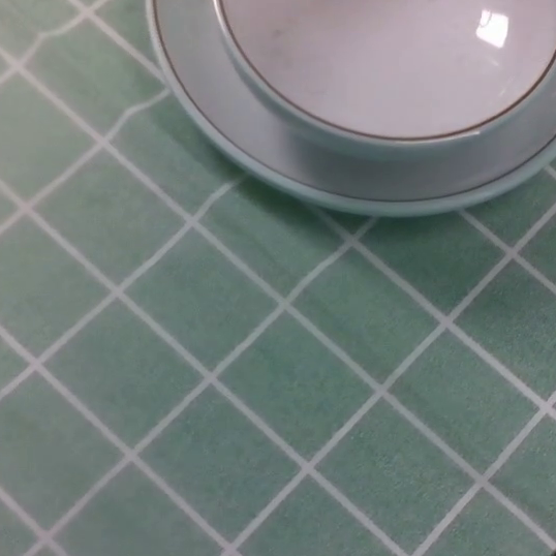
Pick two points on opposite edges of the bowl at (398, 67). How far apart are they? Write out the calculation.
True size ≈ 11.2 cm
Edges: (238, 71), (551, 71)
Size in the image = 551 - 238 = 313 px
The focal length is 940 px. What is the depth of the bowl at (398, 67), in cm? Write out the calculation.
Distance = focal length · true size / size in the image = 940 · 11.2 / 313 = 33.6 cm
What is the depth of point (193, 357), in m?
0.339
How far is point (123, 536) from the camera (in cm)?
31.7
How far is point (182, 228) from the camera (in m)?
0.355
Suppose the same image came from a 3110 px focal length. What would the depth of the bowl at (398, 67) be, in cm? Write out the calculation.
Distance = focal length · true size / size in the image = 3110 · 11.2 / 313 = 111.3 cm
